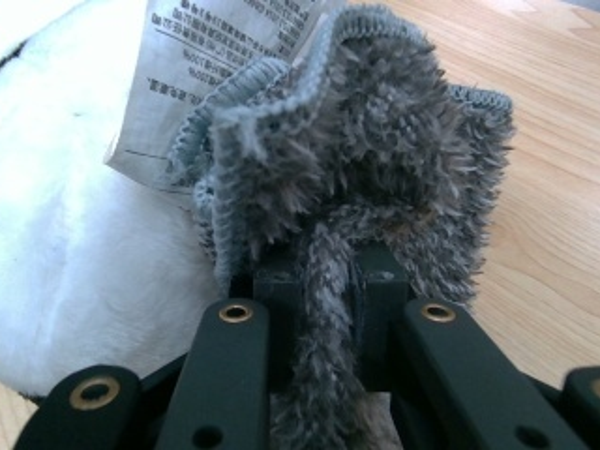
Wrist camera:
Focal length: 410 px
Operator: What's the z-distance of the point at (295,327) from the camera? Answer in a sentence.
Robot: The depth is 3.1 inches.
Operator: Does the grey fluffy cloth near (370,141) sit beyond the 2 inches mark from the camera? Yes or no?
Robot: Yes
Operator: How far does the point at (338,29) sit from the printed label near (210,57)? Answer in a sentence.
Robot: I get 1.2 inches.
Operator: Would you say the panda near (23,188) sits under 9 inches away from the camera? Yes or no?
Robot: Yes
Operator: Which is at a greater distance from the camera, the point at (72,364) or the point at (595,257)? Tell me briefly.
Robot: The point at (595,257), by depth.
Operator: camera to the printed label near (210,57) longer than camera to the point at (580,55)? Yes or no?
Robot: No
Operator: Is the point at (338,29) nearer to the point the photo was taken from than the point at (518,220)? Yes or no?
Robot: Yes
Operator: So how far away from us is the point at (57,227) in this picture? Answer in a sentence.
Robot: The point at (57,227) sits about 4.0 inches away.
